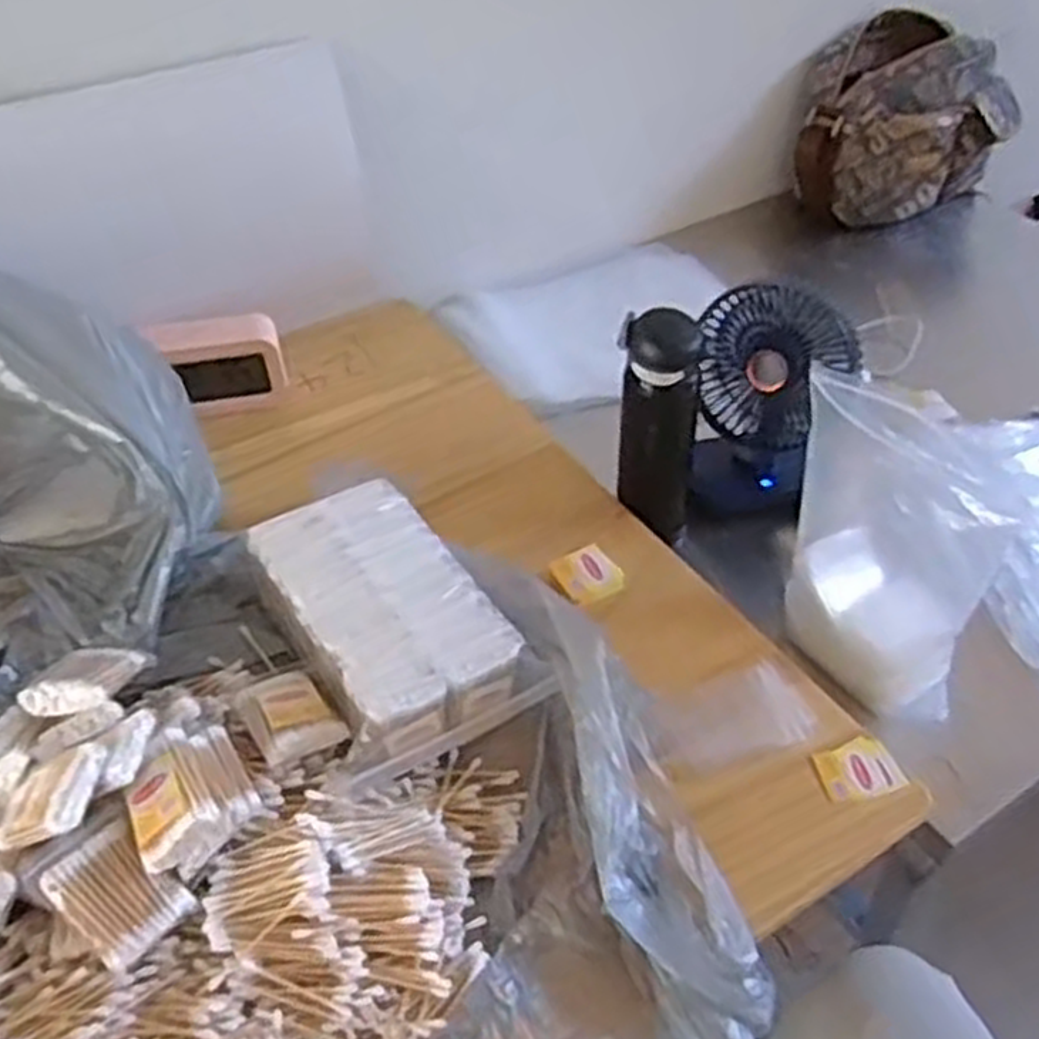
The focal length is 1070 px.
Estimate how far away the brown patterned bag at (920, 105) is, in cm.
138.0
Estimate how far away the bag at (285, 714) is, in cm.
71.9
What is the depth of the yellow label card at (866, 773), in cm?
75.5
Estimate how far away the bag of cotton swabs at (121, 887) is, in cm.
62.0
